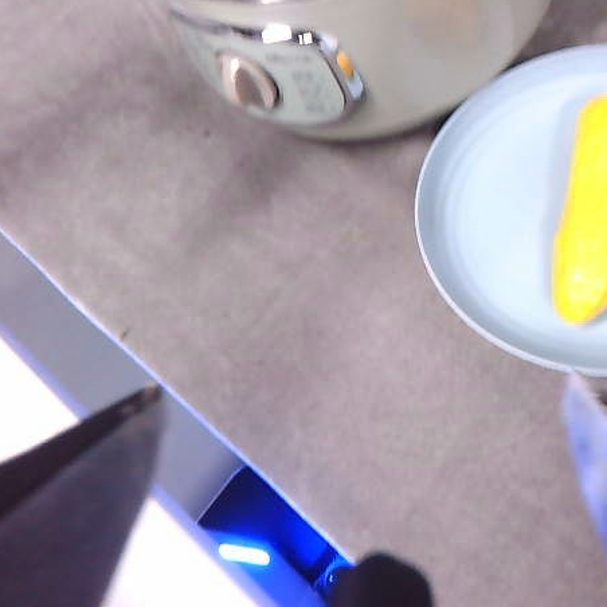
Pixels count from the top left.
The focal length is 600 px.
Is my hand nearer to the yellow corn or to the sage-green steamer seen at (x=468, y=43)? Reply in plain English. The yellow corn is the nearer one.
I'm aiming for the light-blue plate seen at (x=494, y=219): left or right from here? Reply in plain English. That's right.
If the hand keeps moving straight where it points, how far until the fingertips are level with the light-blue plate? Reply in plain English. Estimated 9.2 inches.
